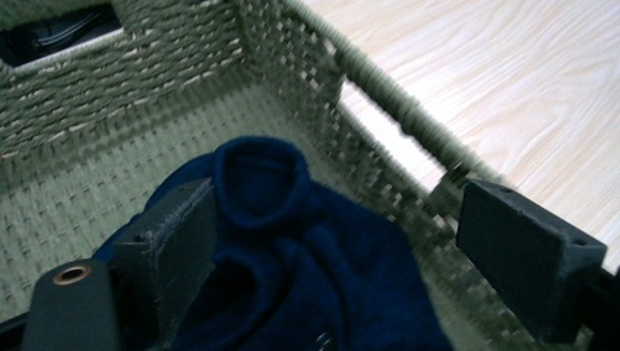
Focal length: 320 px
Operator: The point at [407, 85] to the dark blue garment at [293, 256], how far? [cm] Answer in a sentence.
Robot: The dark blue garment at [293, 256] lies at a distance from the point at [407, 85] of about 22.8 centimetres.
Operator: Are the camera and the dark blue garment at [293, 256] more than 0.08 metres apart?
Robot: yes
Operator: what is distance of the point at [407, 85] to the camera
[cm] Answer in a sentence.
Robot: The distance from the camera to the point at [407, 85] is 31.7 centimetres.
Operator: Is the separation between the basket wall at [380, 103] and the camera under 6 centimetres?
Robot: no
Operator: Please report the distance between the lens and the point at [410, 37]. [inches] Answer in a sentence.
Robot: From the lens, the point at [410, 37] is about 14.0 inches away.
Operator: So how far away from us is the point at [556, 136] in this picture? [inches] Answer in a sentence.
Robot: The estimated depth of the point at [556, 136] from the camera is 11.4 inches.
